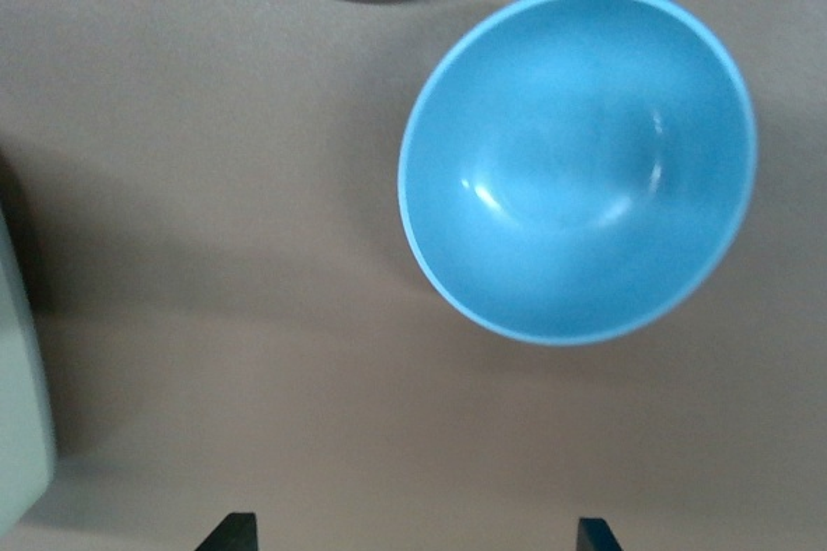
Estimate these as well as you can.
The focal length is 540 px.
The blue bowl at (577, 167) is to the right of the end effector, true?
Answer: Yes.
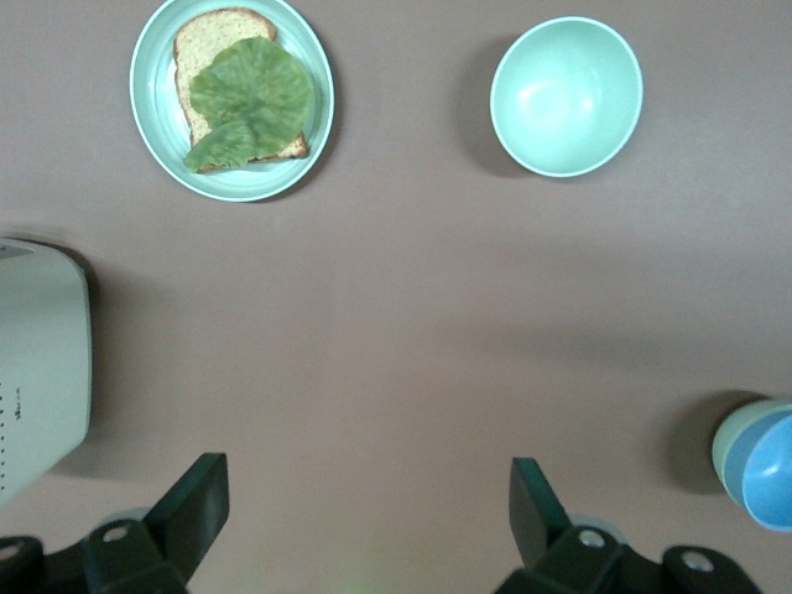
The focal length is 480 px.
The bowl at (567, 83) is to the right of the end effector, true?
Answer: Yes.
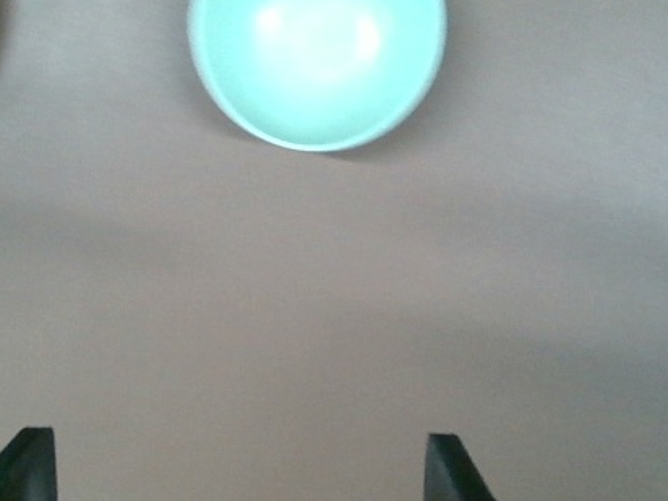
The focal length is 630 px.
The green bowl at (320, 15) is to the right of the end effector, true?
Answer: Yes.
